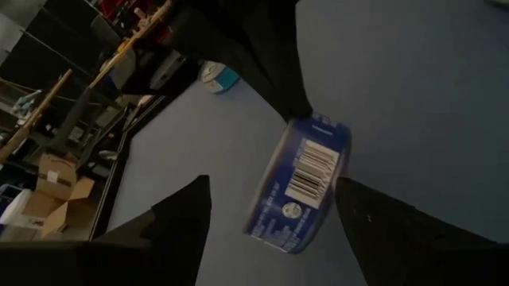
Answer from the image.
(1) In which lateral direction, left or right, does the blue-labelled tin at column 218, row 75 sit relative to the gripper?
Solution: Left
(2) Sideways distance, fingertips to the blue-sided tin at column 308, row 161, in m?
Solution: Right 0.015 metres
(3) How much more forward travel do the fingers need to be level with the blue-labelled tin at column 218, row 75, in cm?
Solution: 32.1 centimetres
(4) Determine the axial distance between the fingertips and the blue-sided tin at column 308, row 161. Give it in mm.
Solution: 18 millimetres
